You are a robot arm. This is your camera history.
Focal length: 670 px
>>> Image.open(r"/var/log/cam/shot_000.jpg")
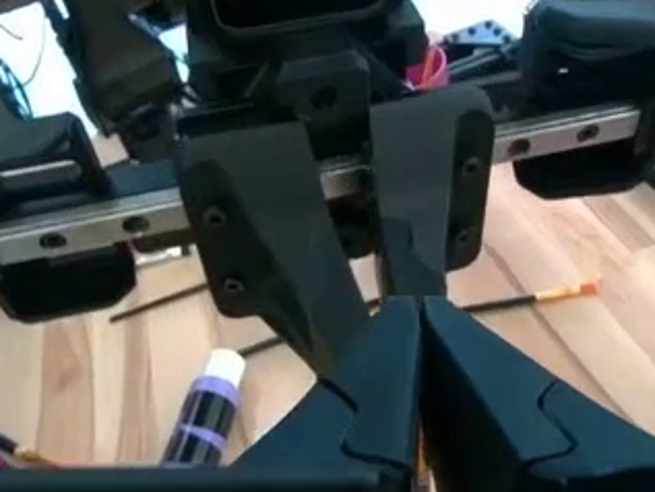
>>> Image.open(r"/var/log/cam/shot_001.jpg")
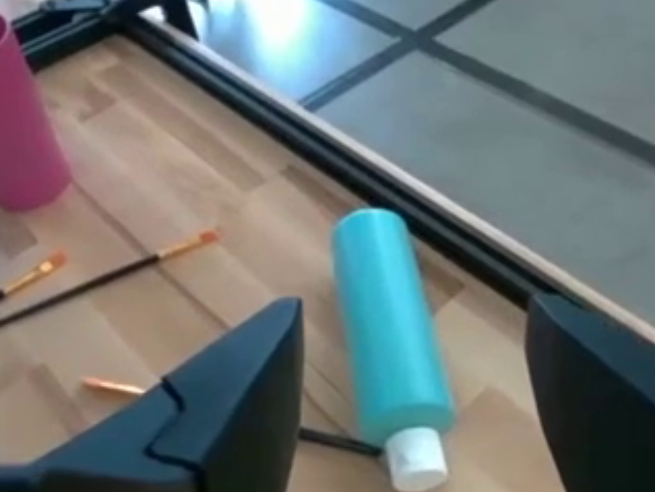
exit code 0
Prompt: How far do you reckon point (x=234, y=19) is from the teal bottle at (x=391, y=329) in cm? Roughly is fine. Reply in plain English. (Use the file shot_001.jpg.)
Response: 211 centimetres

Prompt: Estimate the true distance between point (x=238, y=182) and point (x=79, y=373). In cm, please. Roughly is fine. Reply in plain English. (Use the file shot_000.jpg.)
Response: approx 43 centimetres

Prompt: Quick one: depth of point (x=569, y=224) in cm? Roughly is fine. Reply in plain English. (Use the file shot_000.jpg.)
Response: About 50 centimetres from the camera.

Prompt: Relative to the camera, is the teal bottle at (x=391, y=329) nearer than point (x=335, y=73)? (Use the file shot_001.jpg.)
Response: yes

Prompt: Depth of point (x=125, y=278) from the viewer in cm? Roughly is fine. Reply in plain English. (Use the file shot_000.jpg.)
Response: It's about 19 centimetres away.

